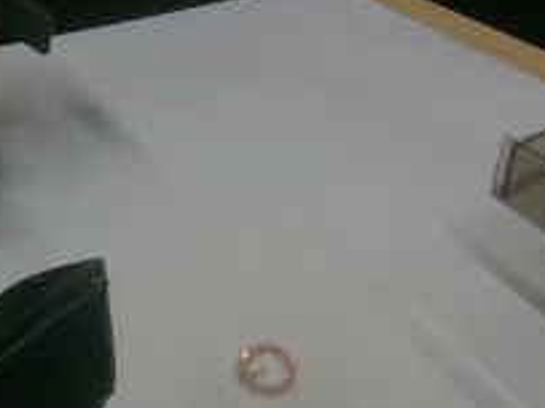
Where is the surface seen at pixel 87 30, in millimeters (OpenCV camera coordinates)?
(-169, -159, 575)

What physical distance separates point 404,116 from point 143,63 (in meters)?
0.23

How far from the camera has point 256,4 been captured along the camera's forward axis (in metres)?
0.63

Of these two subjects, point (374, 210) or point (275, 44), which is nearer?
point (374, 210)

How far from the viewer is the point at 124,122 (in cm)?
43.9

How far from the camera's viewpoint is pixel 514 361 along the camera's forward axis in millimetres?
256

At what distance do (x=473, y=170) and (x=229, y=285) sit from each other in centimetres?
18.6

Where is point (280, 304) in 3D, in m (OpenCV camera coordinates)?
(0.005, 0.051, 0.291)

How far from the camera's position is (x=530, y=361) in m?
0.26

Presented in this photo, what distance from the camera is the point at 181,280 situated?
0.31 m

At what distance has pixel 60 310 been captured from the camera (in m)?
0.07

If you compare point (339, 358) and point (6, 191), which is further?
point (6, 191)

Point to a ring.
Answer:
(267, 369)

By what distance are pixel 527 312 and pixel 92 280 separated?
0.26 meters

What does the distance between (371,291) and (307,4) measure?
1.370 feet

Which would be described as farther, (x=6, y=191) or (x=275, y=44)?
(x=275, y=44)

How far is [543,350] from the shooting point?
26.0cm

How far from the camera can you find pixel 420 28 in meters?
0.57
